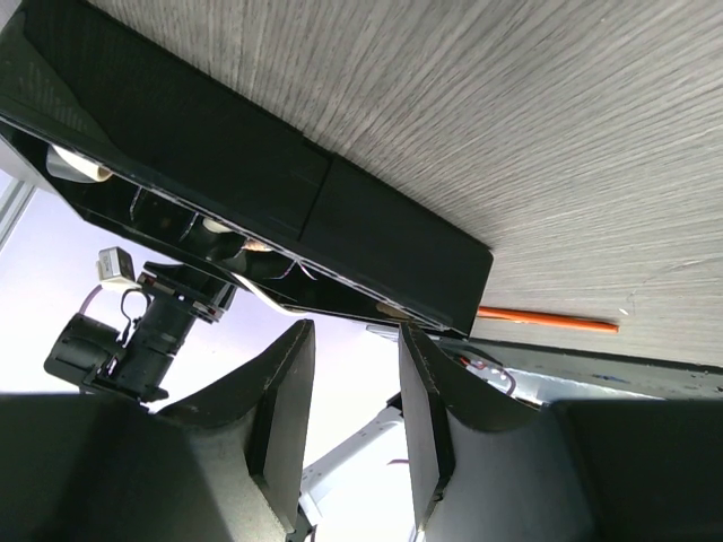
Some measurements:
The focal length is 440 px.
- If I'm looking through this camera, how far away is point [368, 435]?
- 668 mm
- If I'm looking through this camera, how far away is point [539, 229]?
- 197 mm
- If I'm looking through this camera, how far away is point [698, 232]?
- 152 mm
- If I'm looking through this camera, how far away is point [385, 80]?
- 139 mm
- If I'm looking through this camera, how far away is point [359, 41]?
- 126 mm
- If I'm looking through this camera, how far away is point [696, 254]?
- 167 mm
